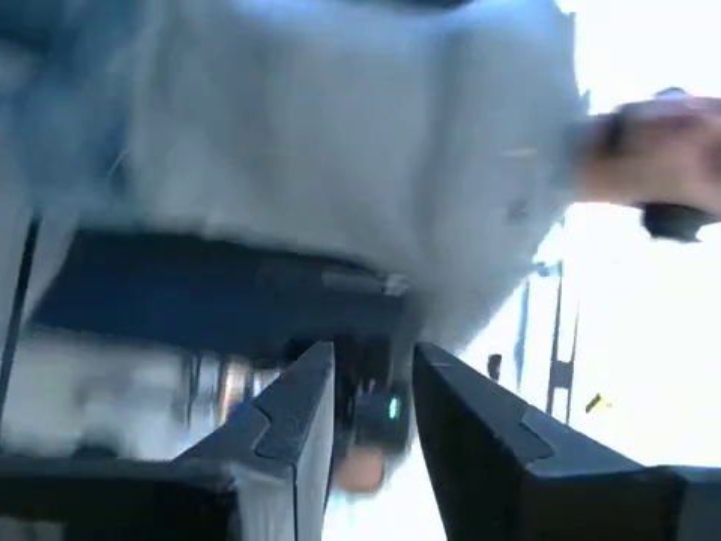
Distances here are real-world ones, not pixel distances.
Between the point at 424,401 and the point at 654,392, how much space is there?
1797mm

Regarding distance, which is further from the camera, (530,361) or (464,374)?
(530,361)

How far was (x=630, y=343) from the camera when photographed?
161.6 cm

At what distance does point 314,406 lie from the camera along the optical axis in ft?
0.238

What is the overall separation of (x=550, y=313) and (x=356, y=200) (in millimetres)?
1345

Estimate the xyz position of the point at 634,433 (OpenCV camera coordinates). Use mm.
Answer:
(854, 511, 1570)

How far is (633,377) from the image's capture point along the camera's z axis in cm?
159.9

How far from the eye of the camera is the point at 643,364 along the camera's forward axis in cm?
160.9

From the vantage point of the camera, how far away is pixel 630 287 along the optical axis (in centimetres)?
164.3

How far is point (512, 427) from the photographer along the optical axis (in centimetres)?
6.8

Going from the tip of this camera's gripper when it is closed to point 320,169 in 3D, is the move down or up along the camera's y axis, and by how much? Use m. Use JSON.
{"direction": "up", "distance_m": 0.104}

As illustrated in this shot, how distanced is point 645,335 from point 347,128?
157.2cm

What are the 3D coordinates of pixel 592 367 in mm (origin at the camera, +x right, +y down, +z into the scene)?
(733, 309, 1591)

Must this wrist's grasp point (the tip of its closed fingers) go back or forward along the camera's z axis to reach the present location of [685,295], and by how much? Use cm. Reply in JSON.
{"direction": "forward", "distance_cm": 154.4}

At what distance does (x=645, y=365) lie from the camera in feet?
5.277

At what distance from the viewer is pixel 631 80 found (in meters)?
1.517

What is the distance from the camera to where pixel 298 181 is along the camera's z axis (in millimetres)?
404

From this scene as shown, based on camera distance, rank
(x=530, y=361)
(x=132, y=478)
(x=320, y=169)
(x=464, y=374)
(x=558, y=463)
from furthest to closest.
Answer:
(x=530, y=361), (x=320, y=169), (x=464, y=374), (x=558, y=463), (x=132, y=478)

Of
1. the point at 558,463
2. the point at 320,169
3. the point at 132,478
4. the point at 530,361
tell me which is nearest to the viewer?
the point at 132,478

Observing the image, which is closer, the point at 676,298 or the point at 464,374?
the point at 464,374

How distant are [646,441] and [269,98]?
1.669 m

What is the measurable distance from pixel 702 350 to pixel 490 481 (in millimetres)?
1910

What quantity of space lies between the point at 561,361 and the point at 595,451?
1.654 m

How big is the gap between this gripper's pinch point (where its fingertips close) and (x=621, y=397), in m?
1.730

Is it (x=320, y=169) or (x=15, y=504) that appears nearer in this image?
(x=15, y=504)

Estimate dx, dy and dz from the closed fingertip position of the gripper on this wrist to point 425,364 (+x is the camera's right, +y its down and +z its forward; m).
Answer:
(0.010, -0.002, -0.015)

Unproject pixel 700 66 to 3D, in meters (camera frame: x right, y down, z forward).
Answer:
(1.015, -0.610, 1.527)
